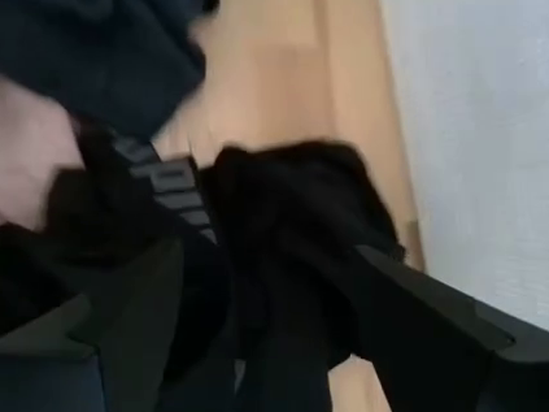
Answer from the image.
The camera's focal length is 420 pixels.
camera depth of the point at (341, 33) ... 25.6 cm
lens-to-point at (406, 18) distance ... 24.8 cm
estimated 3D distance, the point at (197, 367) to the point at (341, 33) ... 20.7 cm
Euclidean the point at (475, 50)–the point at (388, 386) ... 17.5 cm
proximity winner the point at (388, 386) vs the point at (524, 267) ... The point at (388, 386)
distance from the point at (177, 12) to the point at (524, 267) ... 19.7 cm
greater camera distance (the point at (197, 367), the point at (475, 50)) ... The point at (475, 50)
